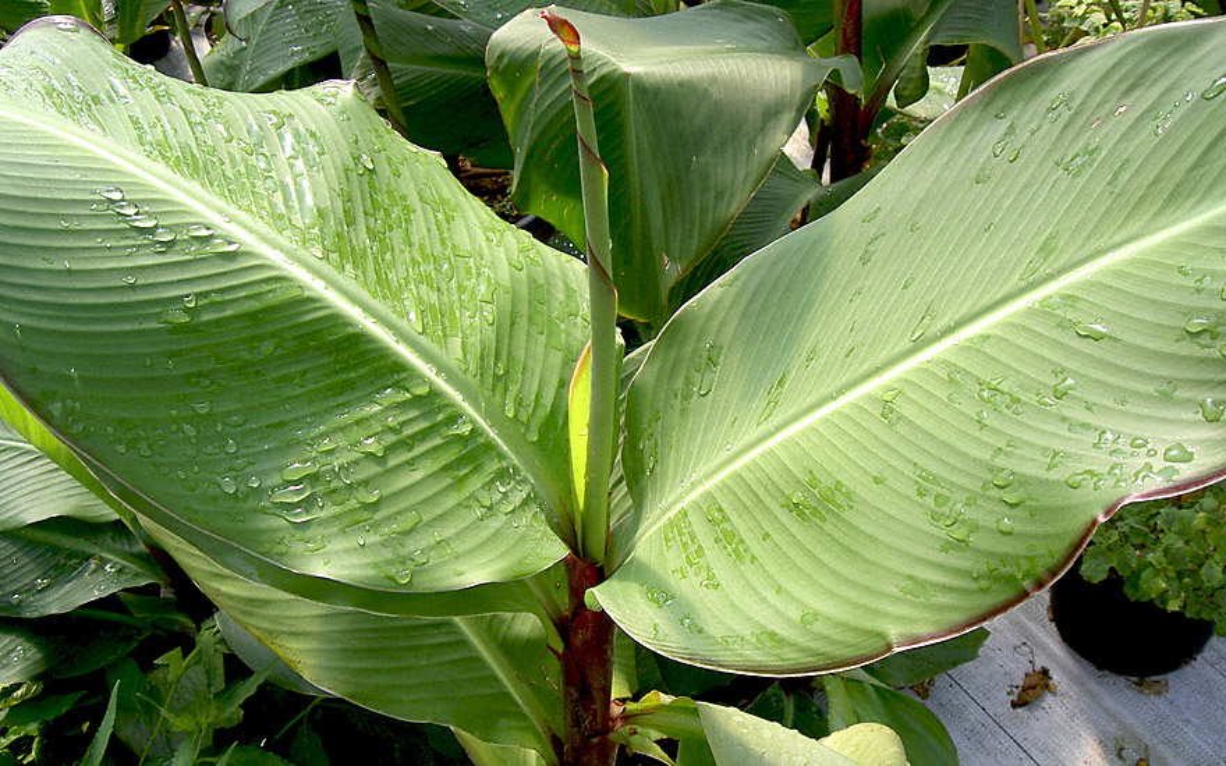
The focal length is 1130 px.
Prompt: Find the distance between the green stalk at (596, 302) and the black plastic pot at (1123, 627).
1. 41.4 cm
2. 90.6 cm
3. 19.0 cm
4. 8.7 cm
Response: 2.

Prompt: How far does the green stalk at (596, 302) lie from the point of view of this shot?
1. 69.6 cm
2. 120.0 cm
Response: 1.

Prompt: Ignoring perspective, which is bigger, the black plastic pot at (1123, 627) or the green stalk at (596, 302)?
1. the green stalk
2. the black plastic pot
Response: 1.

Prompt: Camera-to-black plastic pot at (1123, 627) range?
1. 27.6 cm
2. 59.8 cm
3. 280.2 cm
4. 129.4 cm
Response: 4.

